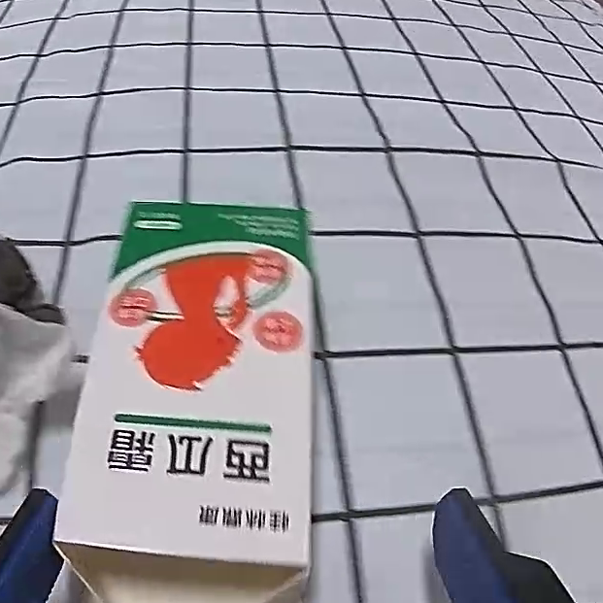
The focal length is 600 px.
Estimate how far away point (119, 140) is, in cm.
22.2
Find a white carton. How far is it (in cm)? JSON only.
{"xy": [184, 514], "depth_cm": 10.8}
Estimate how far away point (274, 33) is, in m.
0.28
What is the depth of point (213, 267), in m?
0.14
